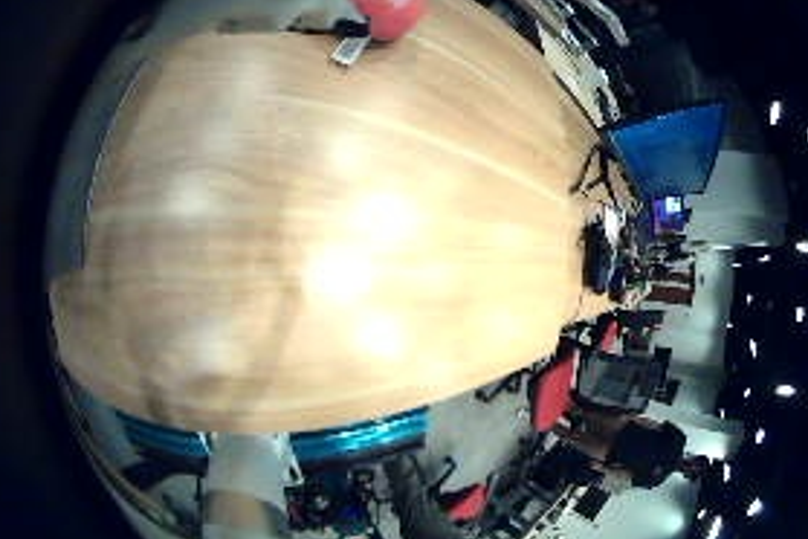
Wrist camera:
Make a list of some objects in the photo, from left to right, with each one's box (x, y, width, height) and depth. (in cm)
- red chair: [530, 348, 49, 84], 102.4 cm
- red chair: [599, 319, 21, 35], 156.3 cm

